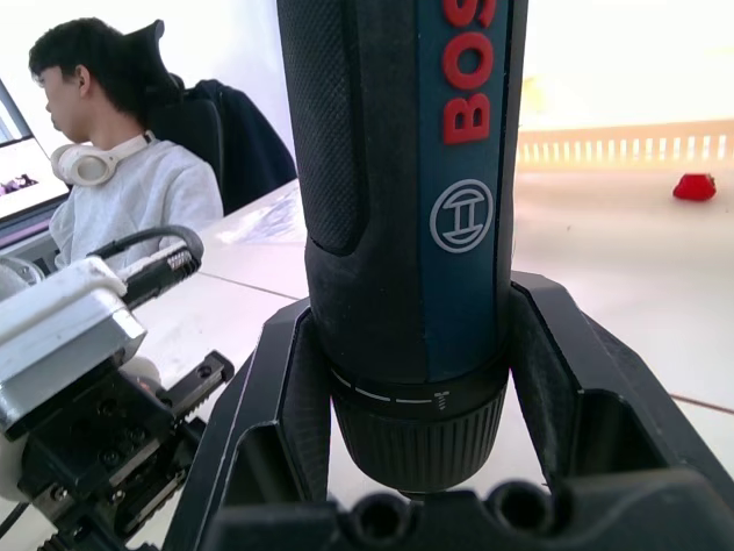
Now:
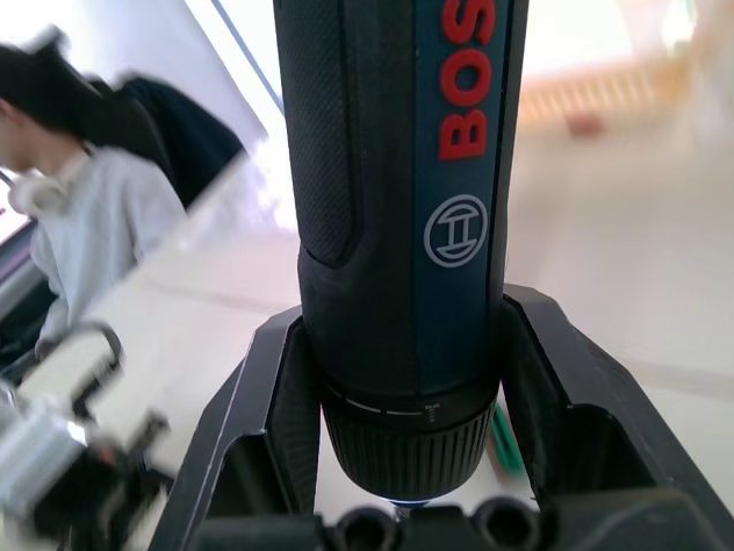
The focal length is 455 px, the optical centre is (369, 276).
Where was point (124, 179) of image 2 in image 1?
[175, 171]
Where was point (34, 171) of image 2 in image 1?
[88, 144]
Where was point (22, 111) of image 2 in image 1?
[99, 83]
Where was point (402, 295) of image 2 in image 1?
moved
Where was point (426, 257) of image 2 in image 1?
moved
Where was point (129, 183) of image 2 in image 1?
[178, 175]
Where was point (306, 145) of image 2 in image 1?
on the gripper
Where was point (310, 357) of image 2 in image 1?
on the gripper
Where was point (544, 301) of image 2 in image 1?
on the gripper
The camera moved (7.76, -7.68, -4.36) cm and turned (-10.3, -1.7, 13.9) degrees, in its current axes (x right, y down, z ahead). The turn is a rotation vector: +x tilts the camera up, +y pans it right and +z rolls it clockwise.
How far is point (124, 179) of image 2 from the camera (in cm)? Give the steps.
In image 1: (175, 171)
Lens distortion: small
Corrected for the turn = (175, 171) rotated by (10.3, 1.7, -13.9) degrees = (151, 134)
Shift in y = 134 − 179 = -45 px
Pixels from centre = 134 − 276 = -142 px
Depth = (focal length × move down − pixels from centre × move ahead) ÷ shift = (455 × (-7.68) − (-142) × (-4.36)) ÷ (-45) = (-3494.4 − 619.12) ÷ (-45) = -4113.52 ÷ (-45) = 91.4 cm
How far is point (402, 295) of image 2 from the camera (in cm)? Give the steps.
In image 1: it moved, so can't triangulate
Depth by eye ≈ 6.6 cm
